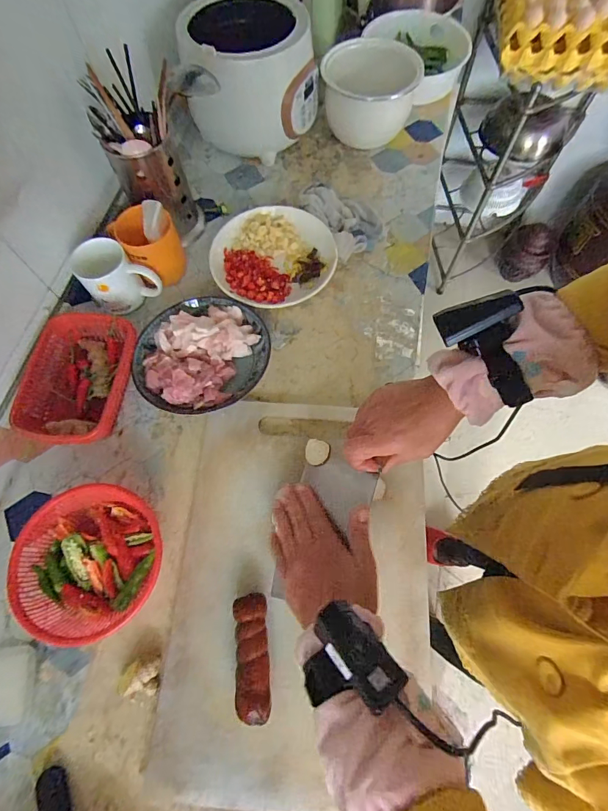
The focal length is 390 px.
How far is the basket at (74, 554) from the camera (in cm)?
47.0
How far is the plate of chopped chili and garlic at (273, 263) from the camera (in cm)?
64.9
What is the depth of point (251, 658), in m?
0.41
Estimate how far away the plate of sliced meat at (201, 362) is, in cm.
57.1
